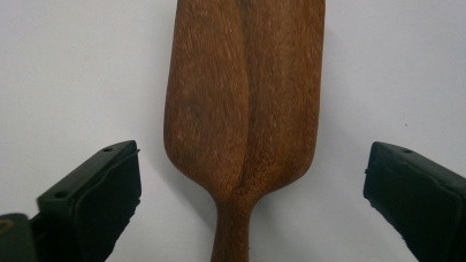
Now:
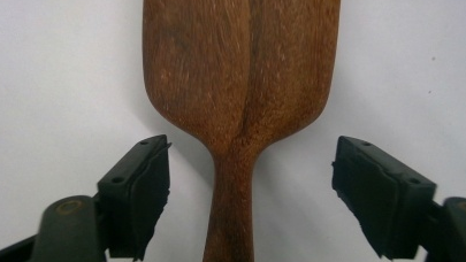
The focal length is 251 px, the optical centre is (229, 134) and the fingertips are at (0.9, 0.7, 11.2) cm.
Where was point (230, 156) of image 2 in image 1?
[230, 203]
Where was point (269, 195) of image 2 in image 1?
[267, 242]
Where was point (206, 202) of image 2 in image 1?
[208, 246]
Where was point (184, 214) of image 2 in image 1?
[189, 258]
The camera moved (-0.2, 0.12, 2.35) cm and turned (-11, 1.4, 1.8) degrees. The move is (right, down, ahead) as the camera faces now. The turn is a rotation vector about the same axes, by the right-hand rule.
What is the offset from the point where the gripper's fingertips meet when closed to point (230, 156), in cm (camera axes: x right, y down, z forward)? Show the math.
Match in image 1: (230, 203)
Lens distortion: small
Without the rotation = (230, 203) rotated by (11, -1.4, -1.8) degrees = (225, 153)
Shift in x = 225 - 230 = -5 px, too small to triangulate
Depth ≈ 10.3 cm
Right of the camera = (x - centre x) * depth / focal length = (230 - 229) * 10.3 / 251 = 0.0 cm
Down from the camera = (y - centre y) * depth / focal length = (156 - 134) * 10.3 / 251 = 0.9 cm
From the fingertips = (right, down, depth) - fingertips = (0.0, 0.9, 10.3) - (0.9, 0.7, 11.2) = (-0.9, 0.2, -0.9) cm
Between the fingers? yes
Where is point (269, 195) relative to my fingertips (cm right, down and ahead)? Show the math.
Match in image 1: (267, 242)
Lens distortion: small
Without the rotation = (267, 242) rotated by (11, -1.4, -1.8) degrees = (261, 187)
Shift in x = 261 - 269 = -8 px, too small to triangulate
Depth ≈ 13.6 cm
Right of the camera = (x - centre x) * depth / focal length = (269 - 229) * 13.6 / 251 = 2.2 cm
Down from the camera = (y - centre y) * depth / focal length = (195 - 134) * 13.6 / 251 = 3.3 cm
From the fingertips = (right, down, depth) - fingertips = (2.2, 3.3, 13.6) - (0.9, 0.7, 11.2) = (1.3, 2.6, 2.4) cm
Between the fingers? no
